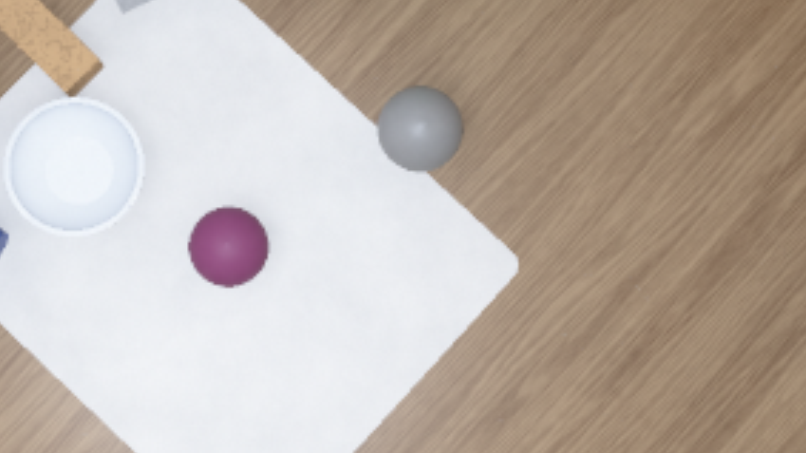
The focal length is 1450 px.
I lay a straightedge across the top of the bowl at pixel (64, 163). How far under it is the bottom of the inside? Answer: 2.7cm
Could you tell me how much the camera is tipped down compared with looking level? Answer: 84°
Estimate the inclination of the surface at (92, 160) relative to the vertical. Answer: 89°
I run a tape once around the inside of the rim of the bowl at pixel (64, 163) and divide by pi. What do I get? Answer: 9.5cm
